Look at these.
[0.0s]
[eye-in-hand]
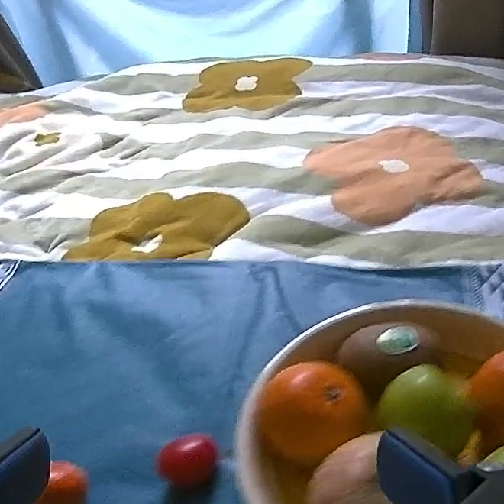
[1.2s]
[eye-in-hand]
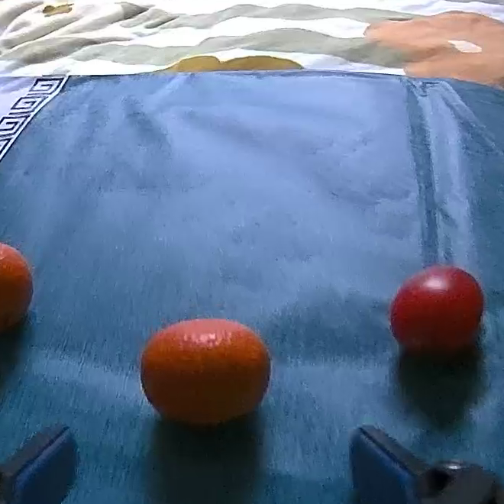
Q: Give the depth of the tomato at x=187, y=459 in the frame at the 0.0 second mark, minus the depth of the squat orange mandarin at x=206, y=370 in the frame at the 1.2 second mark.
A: 14.3 cm
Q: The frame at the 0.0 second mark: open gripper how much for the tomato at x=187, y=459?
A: roughly 3.6 cm
